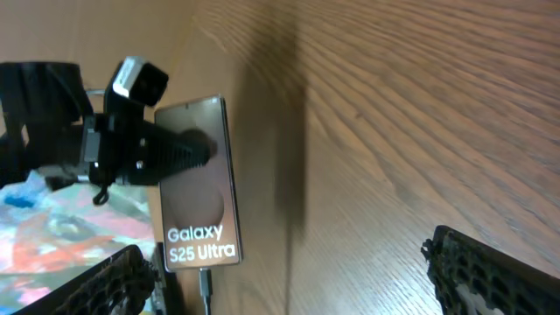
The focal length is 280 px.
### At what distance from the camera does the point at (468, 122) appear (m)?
0.179 metres

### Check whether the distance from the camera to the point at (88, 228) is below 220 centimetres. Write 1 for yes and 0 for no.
1

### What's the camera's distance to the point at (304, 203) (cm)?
28.2 centimetres

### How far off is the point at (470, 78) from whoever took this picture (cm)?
18.2 centimetres

